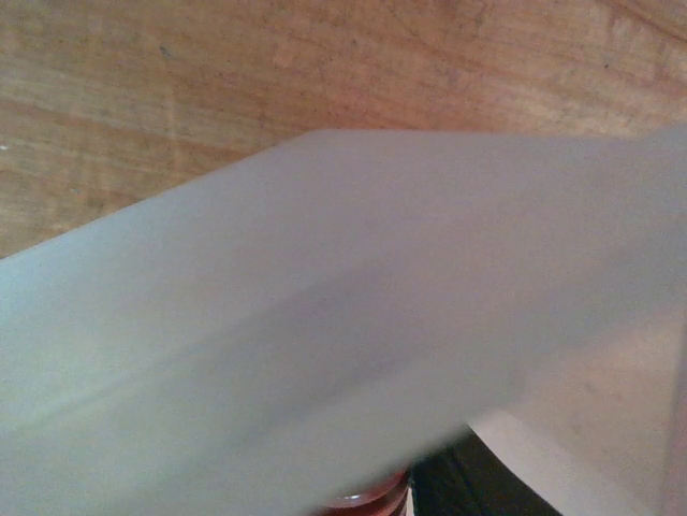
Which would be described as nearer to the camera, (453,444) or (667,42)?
(453,444)

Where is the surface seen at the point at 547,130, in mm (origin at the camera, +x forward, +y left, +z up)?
(95, -48, 29)

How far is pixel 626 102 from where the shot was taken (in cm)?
9.9

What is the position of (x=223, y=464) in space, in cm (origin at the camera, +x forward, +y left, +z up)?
(6.0, 1.7, -3.0)

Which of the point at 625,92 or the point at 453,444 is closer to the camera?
the point at 453,444

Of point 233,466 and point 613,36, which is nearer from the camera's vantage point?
point 233,466

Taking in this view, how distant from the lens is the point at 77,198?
71 mm

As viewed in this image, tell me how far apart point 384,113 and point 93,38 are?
50mm

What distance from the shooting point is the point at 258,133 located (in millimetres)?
76

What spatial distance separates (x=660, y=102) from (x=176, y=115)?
4.43 inches

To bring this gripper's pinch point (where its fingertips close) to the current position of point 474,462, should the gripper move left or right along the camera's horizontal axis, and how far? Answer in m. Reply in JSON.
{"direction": "right", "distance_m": 0.018}

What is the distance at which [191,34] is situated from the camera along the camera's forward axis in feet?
0.218

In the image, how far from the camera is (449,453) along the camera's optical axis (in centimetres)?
6.2

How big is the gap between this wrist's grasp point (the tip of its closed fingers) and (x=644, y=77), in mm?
103

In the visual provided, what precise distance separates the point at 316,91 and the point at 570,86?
59mm

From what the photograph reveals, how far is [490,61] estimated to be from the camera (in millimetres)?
84

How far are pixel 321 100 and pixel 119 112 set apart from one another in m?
0.034

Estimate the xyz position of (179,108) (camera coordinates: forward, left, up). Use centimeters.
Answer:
(7.0, 2.7, 2.5)

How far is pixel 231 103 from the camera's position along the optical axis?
2.85 inches

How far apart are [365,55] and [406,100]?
0.012m

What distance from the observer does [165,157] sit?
7.3 cm

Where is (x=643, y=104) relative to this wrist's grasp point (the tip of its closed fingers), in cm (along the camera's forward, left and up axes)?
(0.5, -7.3, 7.0)

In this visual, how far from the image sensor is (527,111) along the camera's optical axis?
0.091 m
